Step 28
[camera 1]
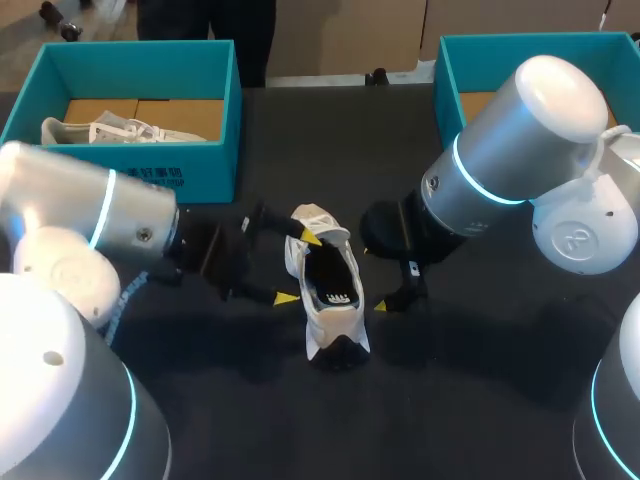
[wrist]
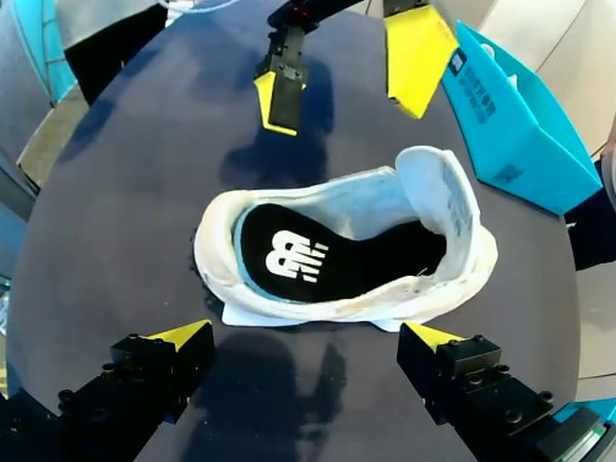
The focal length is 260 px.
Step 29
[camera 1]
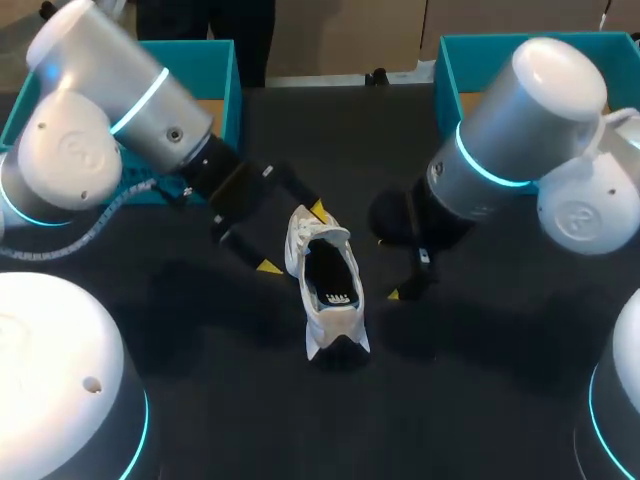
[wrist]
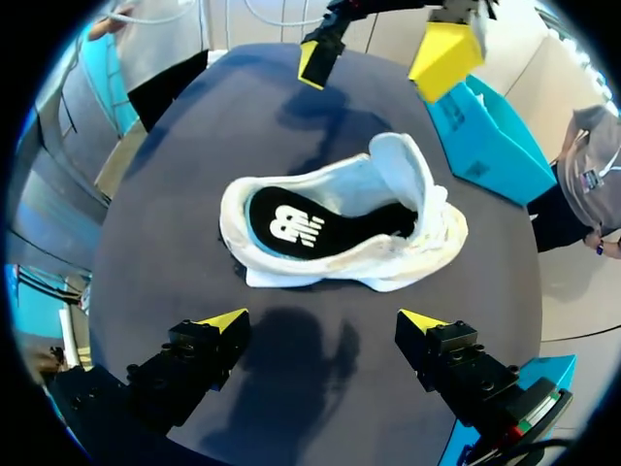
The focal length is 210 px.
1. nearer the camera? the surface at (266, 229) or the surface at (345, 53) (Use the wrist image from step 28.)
The surface at (266, 229)
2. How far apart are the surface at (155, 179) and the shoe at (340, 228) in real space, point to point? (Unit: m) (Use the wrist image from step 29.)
About 0.313 m
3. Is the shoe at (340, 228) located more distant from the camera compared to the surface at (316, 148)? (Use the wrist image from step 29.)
No
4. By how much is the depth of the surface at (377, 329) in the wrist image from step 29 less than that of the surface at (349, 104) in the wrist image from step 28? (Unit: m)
0.123 m
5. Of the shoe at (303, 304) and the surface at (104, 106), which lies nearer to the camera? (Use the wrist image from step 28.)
The shoe at (303, 304)
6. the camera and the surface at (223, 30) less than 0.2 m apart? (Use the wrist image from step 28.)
No
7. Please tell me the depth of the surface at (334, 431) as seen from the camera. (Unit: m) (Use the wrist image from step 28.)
About 0.184 m
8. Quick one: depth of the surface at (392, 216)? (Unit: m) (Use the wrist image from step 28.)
About 0.178 m
